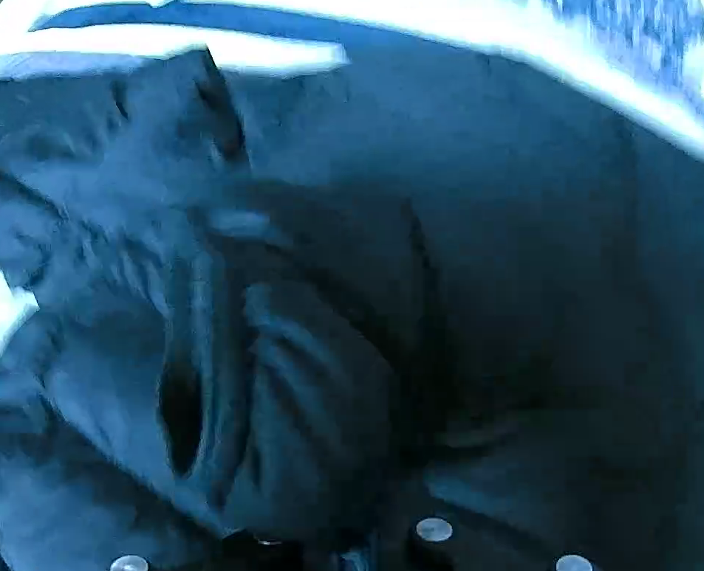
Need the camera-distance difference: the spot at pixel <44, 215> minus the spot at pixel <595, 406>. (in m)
It's 0.045 m deeper.

